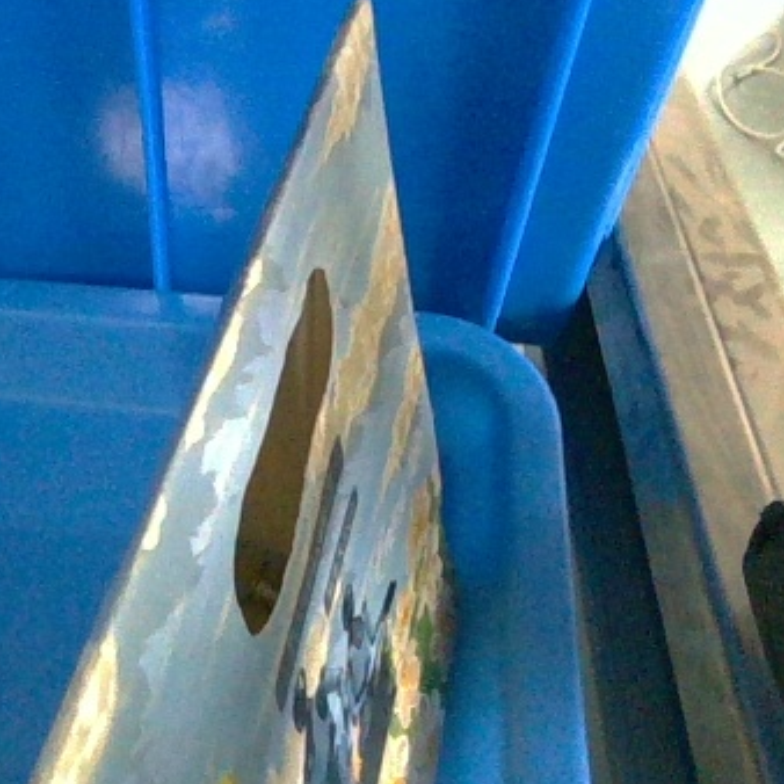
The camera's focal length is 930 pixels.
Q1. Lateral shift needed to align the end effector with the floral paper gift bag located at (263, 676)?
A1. left: 0.4 inches

